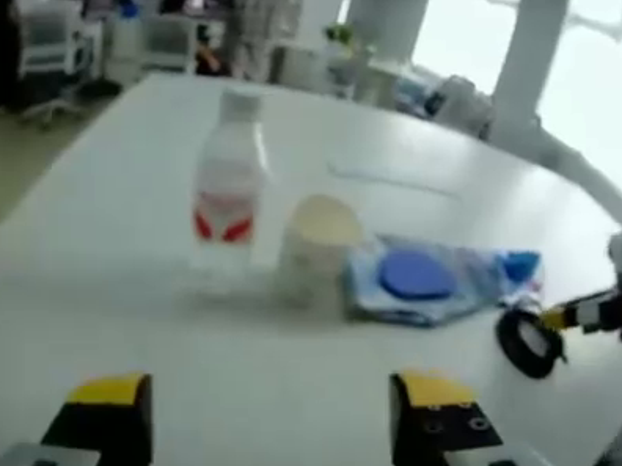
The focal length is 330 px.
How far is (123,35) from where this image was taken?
249.8 cm

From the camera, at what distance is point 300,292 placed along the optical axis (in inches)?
11.69

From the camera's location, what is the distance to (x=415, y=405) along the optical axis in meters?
0.09

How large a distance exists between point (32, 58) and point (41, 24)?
11.40 inches

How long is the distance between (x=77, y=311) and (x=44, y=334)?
0.04 meters

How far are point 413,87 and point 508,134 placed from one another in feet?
5.26

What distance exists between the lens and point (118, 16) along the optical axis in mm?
2364

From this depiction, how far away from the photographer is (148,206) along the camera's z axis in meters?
0.35

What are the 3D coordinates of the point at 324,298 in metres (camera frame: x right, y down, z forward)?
(0.013, 0.063, 0.315)

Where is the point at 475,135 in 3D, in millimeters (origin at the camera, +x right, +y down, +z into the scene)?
(1299, -750, 2307)

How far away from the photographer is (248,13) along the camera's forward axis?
2.11m

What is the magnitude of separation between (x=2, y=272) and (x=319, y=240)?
0.30 meters

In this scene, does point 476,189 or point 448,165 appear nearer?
point 476,189

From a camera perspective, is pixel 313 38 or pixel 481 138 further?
pixel 313 38

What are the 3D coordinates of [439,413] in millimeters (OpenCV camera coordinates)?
(41, 54, 86)

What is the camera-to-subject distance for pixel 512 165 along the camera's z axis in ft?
3.89

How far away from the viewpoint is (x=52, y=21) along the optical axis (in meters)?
1.53

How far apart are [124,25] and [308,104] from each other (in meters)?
2.88

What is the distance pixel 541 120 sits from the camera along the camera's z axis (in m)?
1.49

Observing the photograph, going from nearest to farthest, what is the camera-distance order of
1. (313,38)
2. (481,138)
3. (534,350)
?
(534,350) < (481,138) < (313,38)

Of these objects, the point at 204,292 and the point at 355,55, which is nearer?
the point at 204,292

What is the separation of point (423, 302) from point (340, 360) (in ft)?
0.43

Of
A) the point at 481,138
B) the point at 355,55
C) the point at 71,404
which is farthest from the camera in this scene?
the point at 355,55
